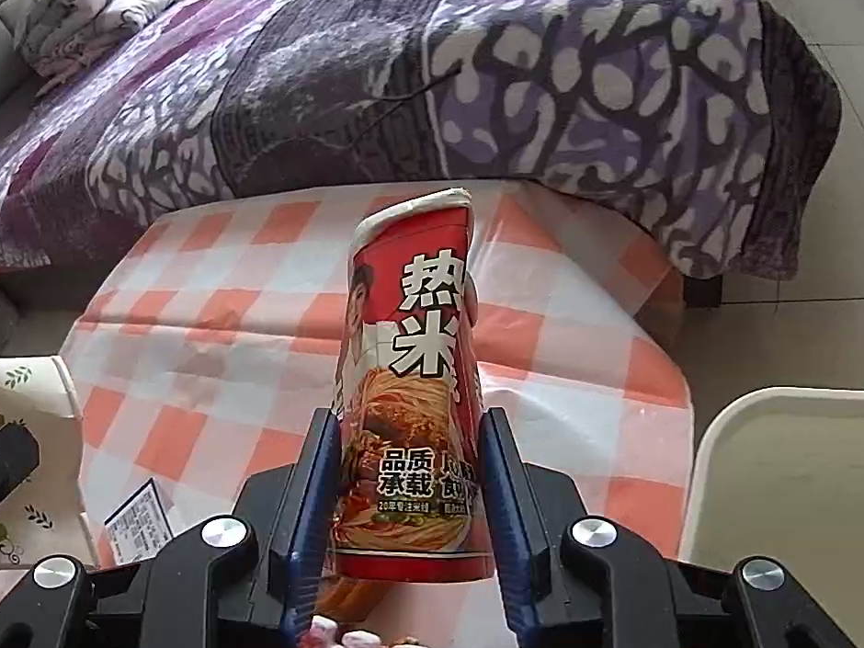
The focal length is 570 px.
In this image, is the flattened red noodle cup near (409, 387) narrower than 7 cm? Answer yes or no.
yes
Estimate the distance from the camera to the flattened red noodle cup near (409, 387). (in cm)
about 11.1 cm
